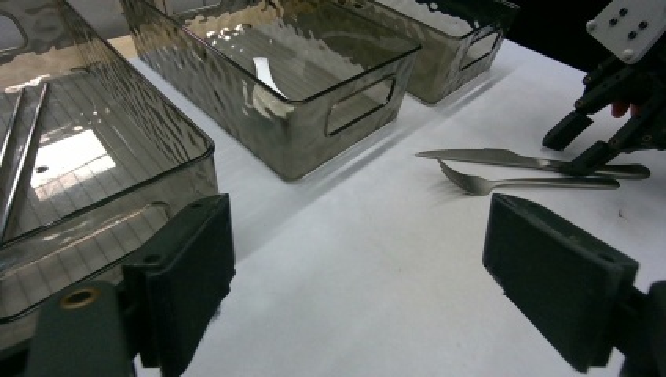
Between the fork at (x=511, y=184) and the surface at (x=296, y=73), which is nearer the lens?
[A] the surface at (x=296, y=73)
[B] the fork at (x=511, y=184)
[B]
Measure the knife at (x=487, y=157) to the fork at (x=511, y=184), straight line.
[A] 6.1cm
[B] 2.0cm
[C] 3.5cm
[C]
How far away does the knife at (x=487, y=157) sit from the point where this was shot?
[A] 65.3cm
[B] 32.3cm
[B]
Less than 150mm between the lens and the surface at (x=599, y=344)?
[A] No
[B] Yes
[B]
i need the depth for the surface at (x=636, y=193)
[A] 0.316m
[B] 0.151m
[A]
